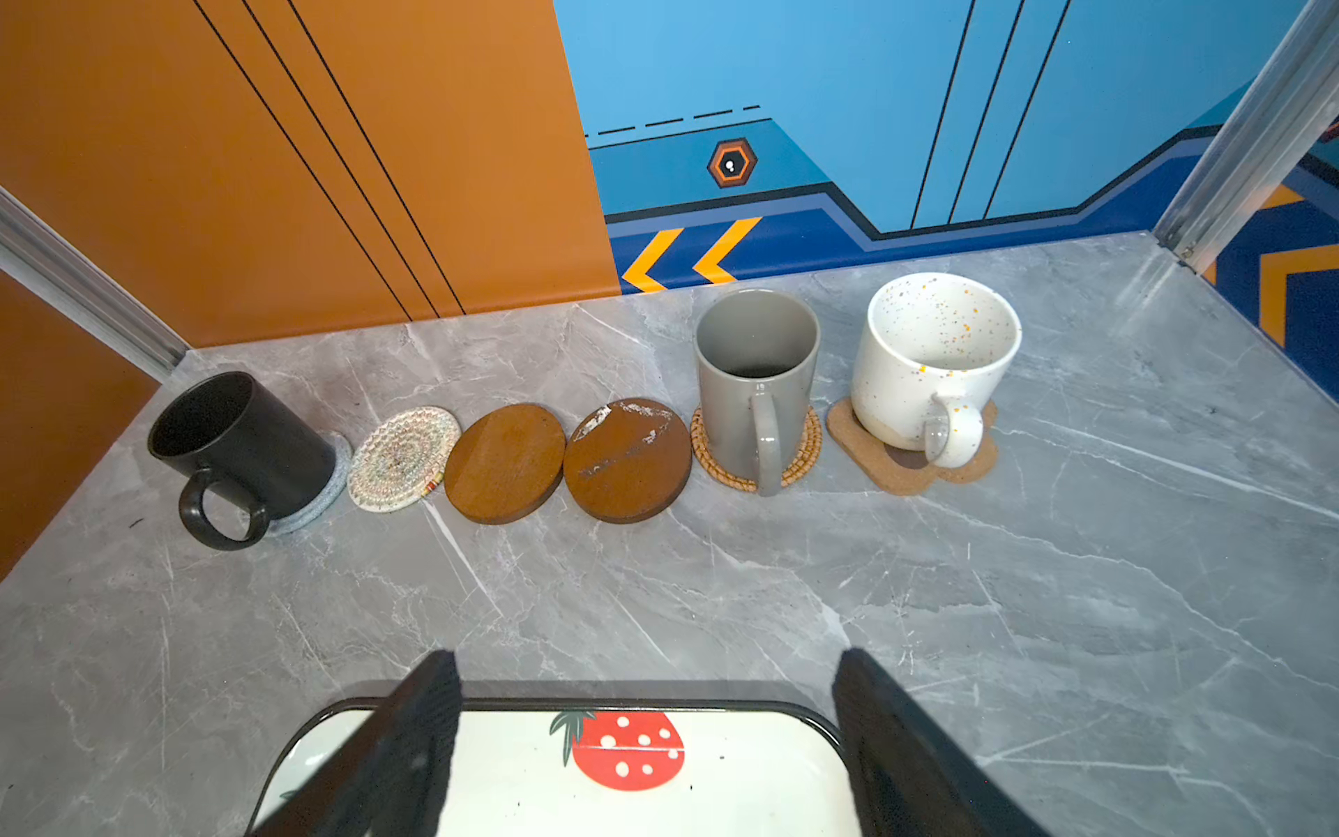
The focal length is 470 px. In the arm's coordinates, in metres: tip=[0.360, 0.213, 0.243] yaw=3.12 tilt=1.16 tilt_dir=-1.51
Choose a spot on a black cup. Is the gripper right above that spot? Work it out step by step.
Black cup: at (225, 434)
Spot straight below the gripper: (721, 764)
Offset right in the picture ≈ -0.343 m
Offset up in the picture ≈ 0.187 m
Picture right, in the arm's axes = (cos(yaw), sin(yaw)) = (cos(3.12), sin(3.12)) = (-1.000, 0.022)
Picture up, in the arm's axes = (-sin(yaw), cos(yaw)) = (-0.022, -1.000)
Move = offset right × picture right + offset up × picture up = -0.343 × (-1.000, 0.022) + 0.187 × (-0.022, -1.000) = (0.339, -0.195) m
Goal = tip + move = (0.360, 0.213) + (0.339, -0.195) = (0.699, 0.018) m
Length of the move = √(0.339² + (-0.195)²) = 0.391 m
Lined up (within 0.02 m)? 0.391 ≥ 0.02, so no
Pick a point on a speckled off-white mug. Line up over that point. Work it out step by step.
Speckled off-white mug: at (941, 338)
Spot straight below the gripper: (721, 764)
Offset right in the picture ≈ 0.194 m
Offset up in the picture ≈ 0.242 m
Picture right, in the arm's axes = (cos(yaw), sin(yaw)) = (cos(3.12), sin(3.12)) = (-1.000, 0.022)
Picture up, in the arm's axes = (-sin(yaw), cos(yaw)) = (-0.022, -1.000)
Move = offset right × picture right + offset up × picture up = 0.194 × (-1.000, 0.022) + 0.242 × (-0.022, -1.000) = (-0.199, -0.238) m
Goal = tip + move = (0.360, 0.213) + (-0.199, -0.238) = (0.161, -0.025) m
Length of the move = √((-0.199)² + (-0.238)²) = 0.310 m
Lined up to begin with (within 0.02 m)? 0.310 ≥ 0.02, so no
